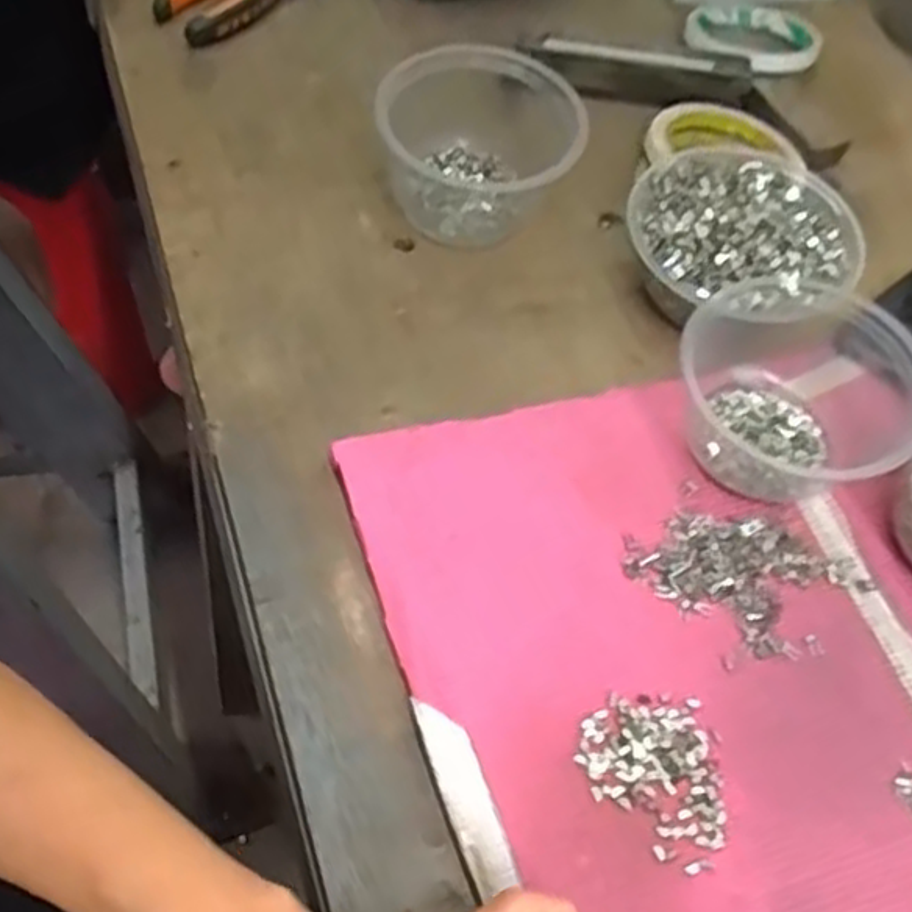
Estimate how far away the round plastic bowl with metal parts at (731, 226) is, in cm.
55.8
